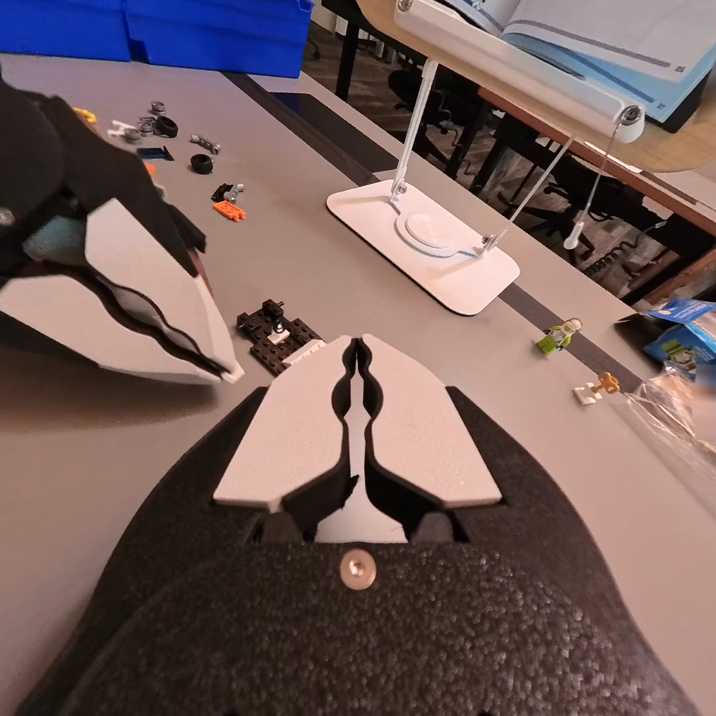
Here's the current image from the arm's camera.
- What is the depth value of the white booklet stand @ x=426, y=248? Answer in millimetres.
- 348mm
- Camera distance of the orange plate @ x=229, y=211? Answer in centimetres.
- 29.7cm
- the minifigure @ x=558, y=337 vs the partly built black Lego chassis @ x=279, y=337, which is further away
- the minifigure
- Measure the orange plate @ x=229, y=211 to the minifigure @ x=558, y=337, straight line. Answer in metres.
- 0.348m
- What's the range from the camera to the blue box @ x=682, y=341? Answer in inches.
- 13.1in
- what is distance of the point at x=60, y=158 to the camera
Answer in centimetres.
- 10.9cm
